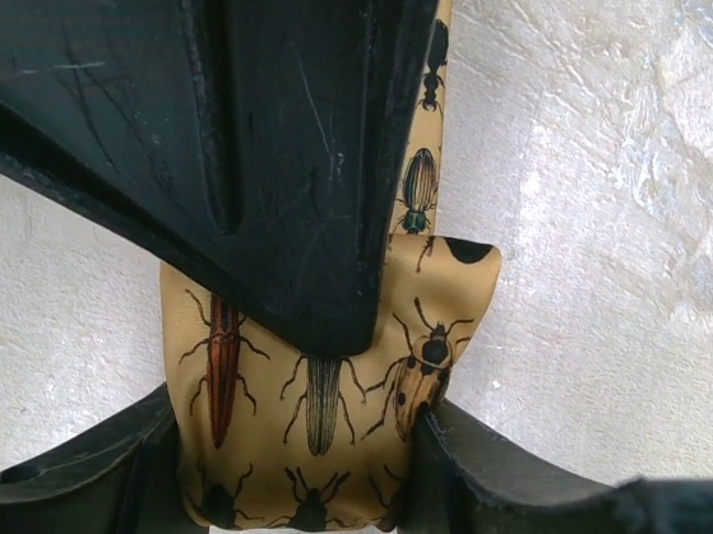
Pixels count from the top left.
depth reading for the spot at (x=70, y=288) (centimetres)	14.8
depth reading for the spot at (x=583, y=293) (centimetres)	15.9
depth reading for the spot at (x=681, y=181) (centimetres)	15.8
depth reading for the spot at (x=619, y=83) (centimetres)	15.5
depth reading for the spot at (x=181, y=351) (centimetres)	9.6
